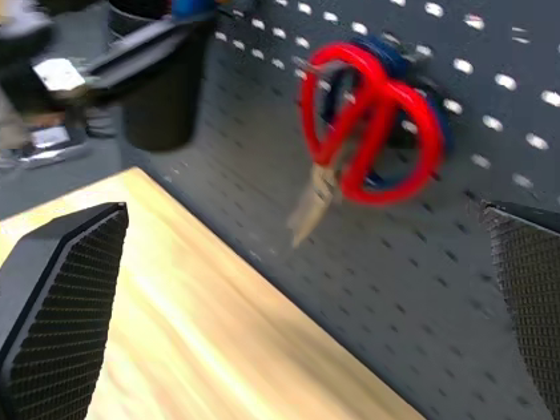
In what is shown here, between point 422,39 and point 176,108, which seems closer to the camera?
point 422,39

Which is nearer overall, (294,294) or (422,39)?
(422,39)

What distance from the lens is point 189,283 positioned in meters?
0.52

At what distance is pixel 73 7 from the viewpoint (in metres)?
0.27

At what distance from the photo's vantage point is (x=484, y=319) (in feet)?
1.07

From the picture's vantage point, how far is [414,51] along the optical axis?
0.28m

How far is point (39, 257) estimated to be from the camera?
0.243ft

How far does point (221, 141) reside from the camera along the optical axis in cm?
48.1

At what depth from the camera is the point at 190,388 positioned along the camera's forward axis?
1.415ft

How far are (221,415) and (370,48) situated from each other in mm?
301

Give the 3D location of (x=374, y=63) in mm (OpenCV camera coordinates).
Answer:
(44, -70, 245)

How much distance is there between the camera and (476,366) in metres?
0.35

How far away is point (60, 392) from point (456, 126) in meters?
0.25

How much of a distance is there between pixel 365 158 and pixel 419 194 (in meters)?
0.05

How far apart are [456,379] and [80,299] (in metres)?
0.35

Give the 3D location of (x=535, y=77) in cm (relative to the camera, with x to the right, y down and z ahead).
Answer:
(11.4, -5.9, 23.5)

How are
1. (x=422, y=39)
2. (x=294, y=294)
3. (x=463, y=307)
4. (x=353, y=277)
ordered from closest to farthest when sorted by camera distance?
1. (x=422, y=39)
2. (x=463, y=307)
3. (x=353, y=277)
4. (x=294, y=294)

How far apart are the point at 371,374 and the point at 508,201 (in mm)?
224

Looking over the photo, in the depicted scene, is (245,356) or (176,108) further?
(245,356)

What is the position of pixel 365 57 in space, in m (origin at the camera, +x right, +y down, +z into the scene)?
(0.040, -0.072, 0.245)

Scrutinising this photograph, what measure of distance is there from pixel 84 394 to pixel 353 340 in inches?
15.45

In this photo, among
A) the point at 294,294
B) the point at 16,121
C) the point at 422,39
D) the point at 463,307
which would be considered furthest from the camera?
the point at 294,294

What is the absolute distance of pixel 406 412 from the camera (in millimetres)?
419
